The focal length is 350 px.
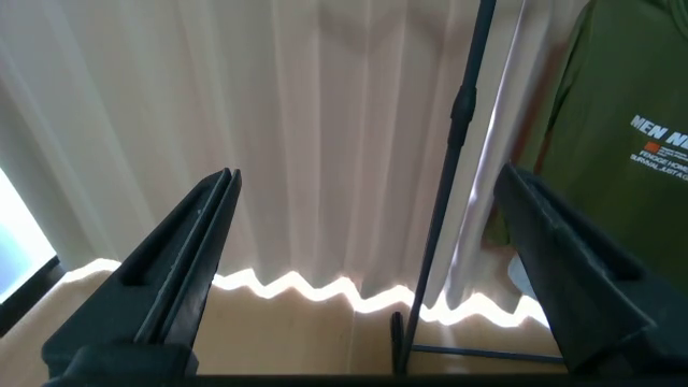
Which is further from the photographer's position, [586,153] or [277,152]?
[277,152]

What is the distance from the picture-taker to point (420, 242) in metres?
1.078

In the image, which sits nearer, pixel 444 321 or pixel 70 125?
pixel 70 125

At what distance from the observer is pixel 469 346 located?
1.096m

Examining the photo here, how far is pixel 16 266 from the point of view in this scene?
1.158 metres

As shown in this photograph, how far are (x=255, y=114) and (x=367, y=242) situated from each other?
52.5 centimetres

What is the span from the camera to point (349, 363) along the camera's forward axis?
1076 mm

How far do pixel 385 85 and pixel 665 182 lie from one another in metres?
0.532

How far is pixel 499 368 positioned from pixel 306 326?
612 millimetres

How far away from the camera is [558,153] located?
2.442ft

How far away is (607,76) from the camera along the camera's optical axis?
60.7cm

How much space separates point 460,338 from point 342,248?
1.566 ft

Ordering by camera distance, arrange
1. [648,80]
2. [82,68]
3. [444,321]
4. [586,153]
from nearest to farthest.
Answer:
[648,80] < [586,153] < [82,68] < [444,321]

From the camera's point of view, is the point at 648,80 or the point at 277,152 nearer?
the point at 648,80

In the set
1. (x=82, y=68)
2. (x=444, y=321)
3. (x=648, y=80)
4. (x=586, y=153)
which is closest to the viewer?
(x=648, y=80)

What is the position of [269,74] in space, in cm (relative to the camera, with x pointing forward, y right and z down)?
(80.7, -16.2, -27.4)

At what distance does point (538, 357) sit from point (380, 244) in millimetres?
587

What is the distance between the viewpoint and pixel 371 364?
107.1 cm

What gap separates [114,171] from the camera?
41.57 inches

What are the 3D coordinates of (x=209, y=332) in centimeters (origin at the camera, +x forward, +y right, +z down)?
(115.9, -43.4, 46.4)

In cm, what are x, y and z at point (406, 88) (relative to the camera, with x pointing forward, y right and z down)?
(78.5, 15.1, -23.5)

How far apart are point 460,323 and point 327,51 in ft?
3.156

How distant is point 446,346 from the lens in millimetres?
1095
